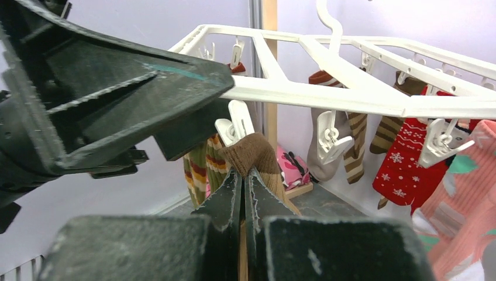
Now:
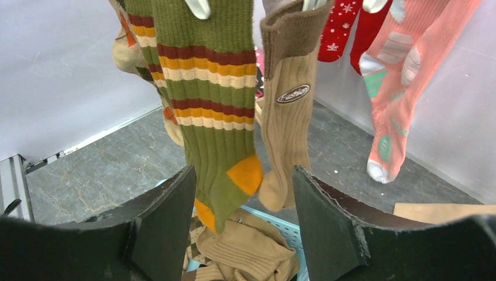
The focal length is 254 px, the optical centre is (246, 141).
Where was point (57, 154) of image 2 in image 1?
hidden
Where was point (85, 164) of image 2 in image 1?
hidden
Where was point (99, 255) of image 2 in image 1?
on the gripper
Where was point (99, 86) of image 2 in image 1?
[128, 184]
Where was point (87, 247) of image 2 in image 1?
on the gripper
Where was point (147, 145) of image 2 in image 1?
hidden
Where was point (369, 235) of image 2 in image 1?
on the gripper
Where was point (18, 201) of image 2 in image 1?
out of view
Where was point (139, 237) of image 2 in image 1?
on the gripper
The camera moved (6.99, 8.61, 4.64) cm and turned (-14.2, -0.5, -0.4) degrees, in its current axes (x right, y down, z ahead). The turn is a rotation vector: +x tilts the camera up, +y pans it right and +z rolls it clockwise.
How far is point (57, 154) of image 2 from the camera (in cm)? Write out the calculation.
Same point in image 1: hidden, so can't triangulate
Depth ~ 66.1 cm
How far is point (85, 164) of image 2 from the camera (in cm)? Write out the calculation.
Same point in image 1: hidden, so can't triangulate
Depth ~ 60.5 cm
